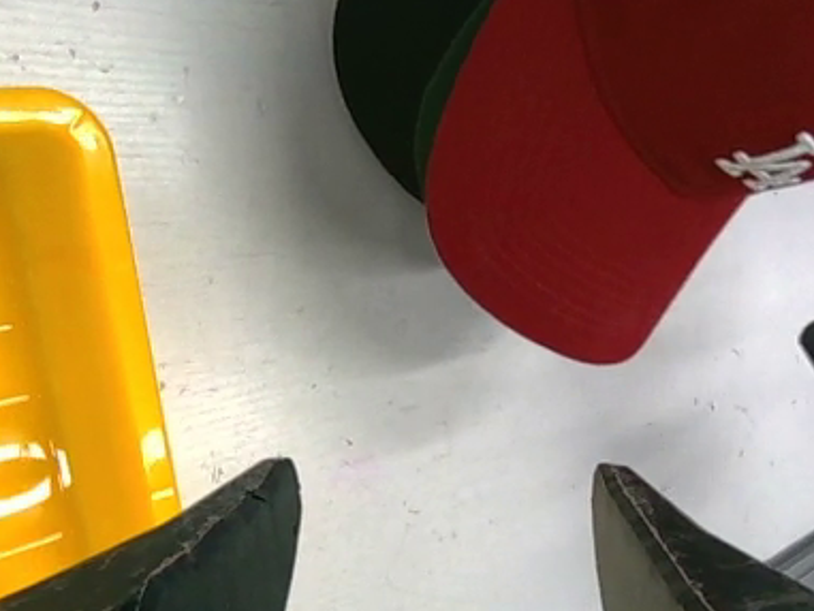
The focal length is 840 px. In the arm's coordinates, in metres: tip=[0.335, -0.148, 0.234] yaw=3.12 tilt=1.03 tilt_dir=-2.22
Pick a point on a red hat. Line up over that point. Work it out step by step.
Red hat: at (706, 37)
Spot straight below the gripper: (114, 398)
Offset right in the image ≈ 0.123 m
Offset up in the image ≈ 0.106 m
Image right, in the arm's axes = (cos(yaw), sin(yaw)) = (cos(3.12), sin(3.12)) = (-1.000, 0.022)
Image up, in the arm's axes = (-sin(yaw), cos(yaw)) = (-0.022, -1.000)
Move = offset right * image right + offset up * image up = 0.123 * (-1.000, 0.022) + 0.106 * (-0.022, -1.000) = (-0.125, -0.103) m
Target = tip + move = (0.335, -0.148) + (-0.125, -0.103) = (0.210, -0.251) m
Distance to move = sqrt((-0.125)^2 + (-0.103)^2) = 0.162 m
Lined up before the move (within 0.02 m)? 0.162 >= 0.02, so no
